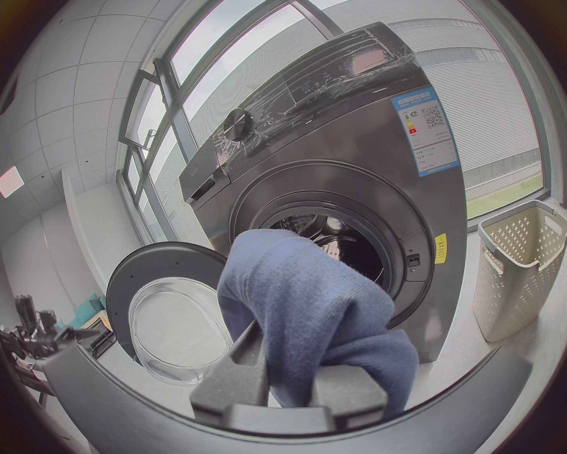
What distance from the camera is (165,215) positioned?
84.36 inches

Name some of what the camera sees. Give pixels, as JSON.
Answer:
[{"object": "garment", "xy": [312, 313]}]

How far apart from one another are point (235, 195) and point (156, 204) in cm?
272.4

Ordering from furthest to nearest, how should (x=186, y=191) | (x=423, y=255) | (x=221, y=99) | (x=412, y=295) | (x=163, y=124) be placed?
(x=163, y=124), (x=221, y=99), (x=186, y=191), (x=412, y=295), (x=423, y=255)

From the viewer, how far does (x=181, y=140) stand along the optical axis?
1197 mm

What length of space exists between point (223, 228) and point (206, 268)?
0.111 meters

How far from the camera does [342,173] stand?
0.209 metres

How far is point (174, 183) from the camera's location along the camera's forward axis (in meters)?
1.674

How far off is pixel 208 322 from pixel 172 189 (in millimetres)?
2094

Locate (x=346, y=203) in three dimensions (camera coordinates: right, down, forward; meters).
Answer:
(0.098, -0.036, 0.230)

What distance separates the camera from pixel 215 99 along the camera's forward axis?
1.028 metres

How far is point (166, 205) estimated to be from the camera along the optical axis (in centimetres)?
200.6

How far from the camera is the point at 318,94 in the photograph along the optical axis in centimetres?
16.3

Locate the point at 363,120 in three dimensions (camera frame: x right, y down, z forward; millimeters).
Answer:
(104, -138, 162)

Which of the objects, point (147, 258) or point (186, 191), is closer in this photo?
point (147, 258)

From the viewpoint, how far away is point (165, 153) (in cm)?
154.7

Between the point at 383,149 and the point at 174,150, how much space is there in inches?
80.93
